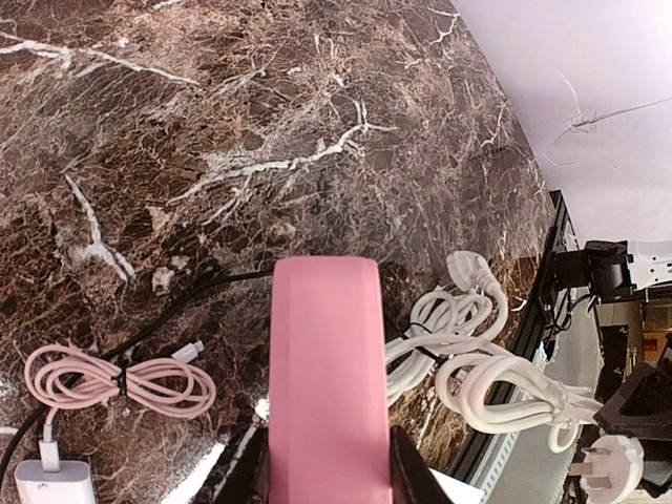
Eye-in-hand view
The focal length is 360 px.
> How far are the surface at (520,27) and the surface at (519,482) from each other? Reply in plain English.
Best guess: 77 centimeters.
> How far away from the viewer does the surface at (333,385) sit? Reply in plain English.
Its depth is about 8 centimeters.
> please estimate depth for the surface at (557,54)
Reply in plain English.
It's roughly 49 centimeters from the lens.
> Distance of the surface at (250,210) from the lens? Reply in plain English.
23 centimeters, roughly.
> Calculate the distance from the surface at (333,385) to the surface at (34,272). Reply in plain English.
Close to 17 centimeters.
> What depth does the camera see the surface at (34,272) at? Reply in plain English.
That's 15 centimeters.
